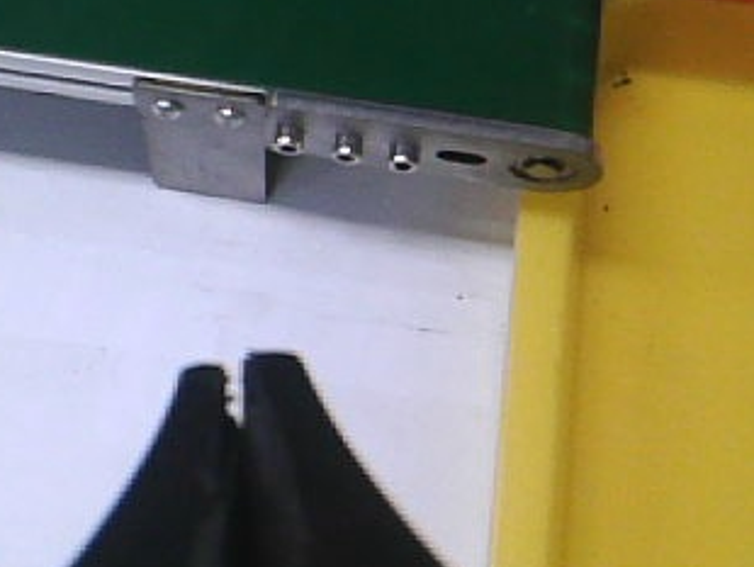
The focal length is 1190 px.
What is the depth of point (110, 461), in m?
0.321
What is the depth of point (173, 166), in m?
0.333
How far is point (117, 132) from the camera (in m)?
0.359
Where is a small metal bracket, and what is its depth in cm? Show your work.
Location: (207, 132)
Edges: (146, 134), (265, 146)
Size in the image = √((265 - 146)² + (146 - 134)²) = 120 px
True size ≈ 3.2 cm
Depth = focal length × true size / size in the image = 1190 × 3.2 / 120 = 31.7 cm
